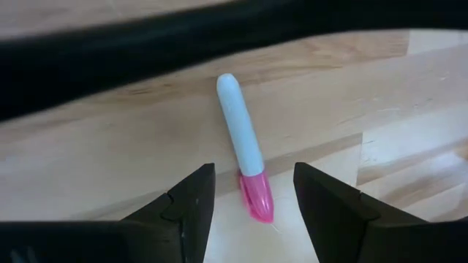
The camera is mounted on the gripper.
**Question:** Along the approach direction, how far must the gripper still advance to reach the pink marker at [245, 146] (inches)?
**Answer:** 0.4 inches.

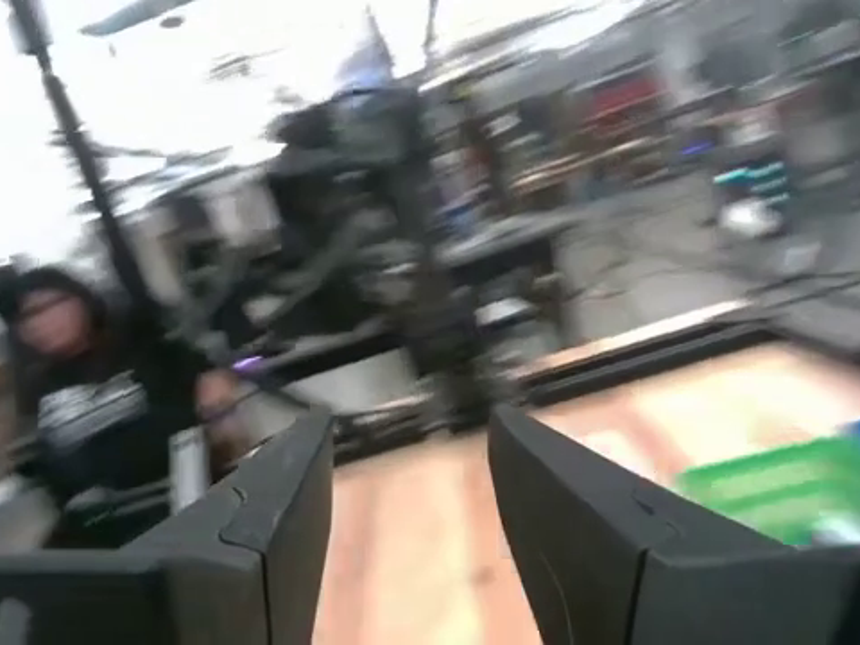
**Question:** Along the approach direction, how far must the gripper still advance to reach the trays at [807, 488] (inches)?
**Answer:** 9.3 inches.

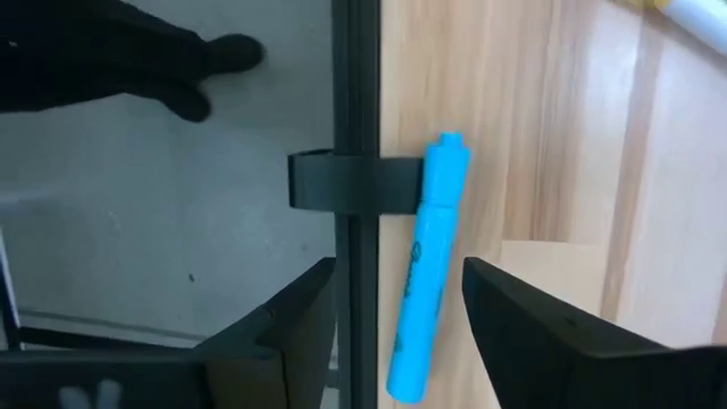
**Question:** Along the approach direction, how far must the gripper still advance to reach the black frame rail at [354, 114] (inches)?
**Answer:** 2.6 inches.

